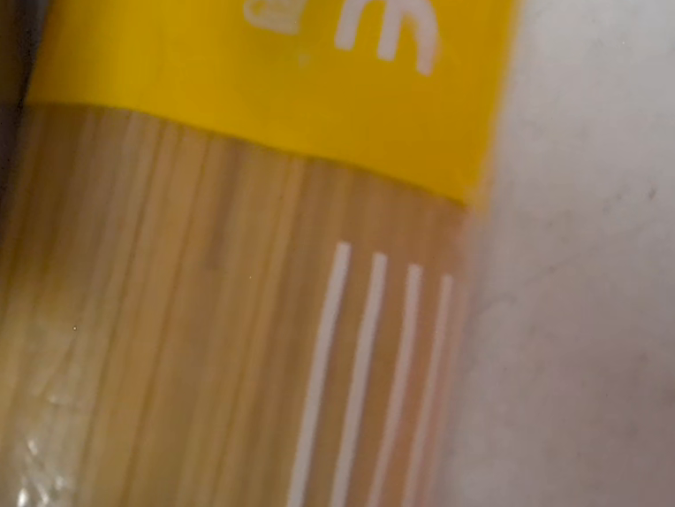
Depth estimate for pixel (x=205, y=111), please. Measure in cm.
Close to 8.6 cm.
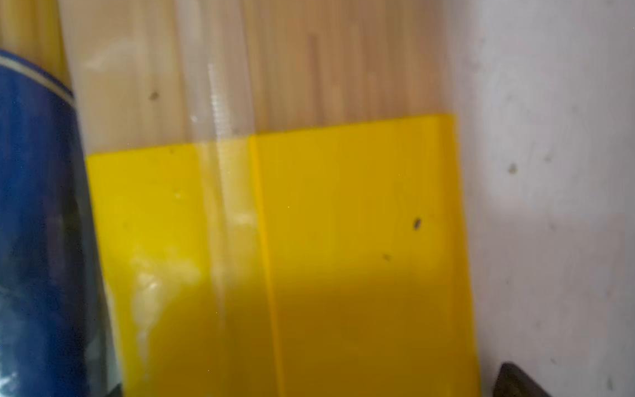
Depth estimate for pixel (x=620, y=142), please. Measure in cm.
Close to 9.0 cm.
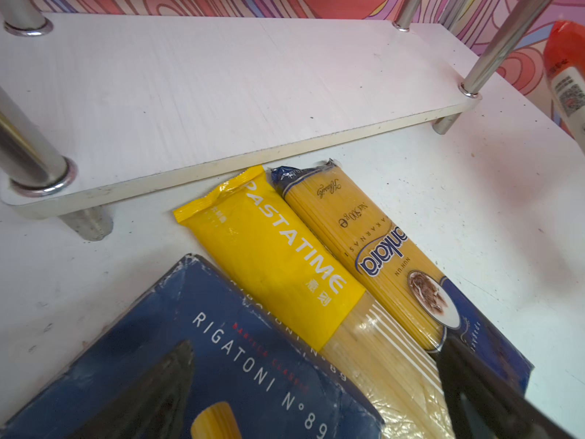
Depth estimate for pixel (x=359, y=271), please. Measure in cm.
Close to 21.2 cm.
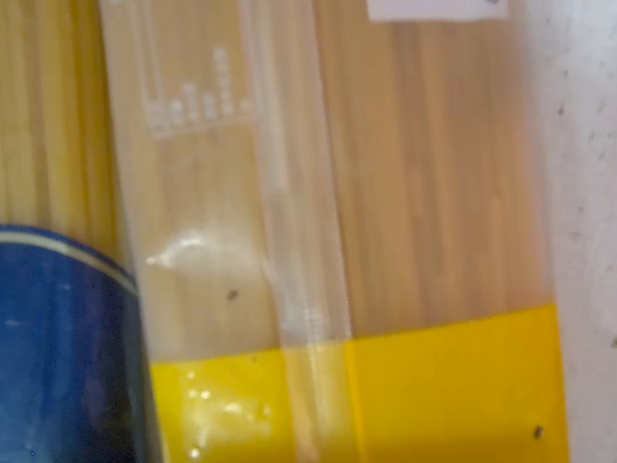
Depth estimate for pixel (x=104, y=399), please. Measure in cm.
Close to 9.1 cm.
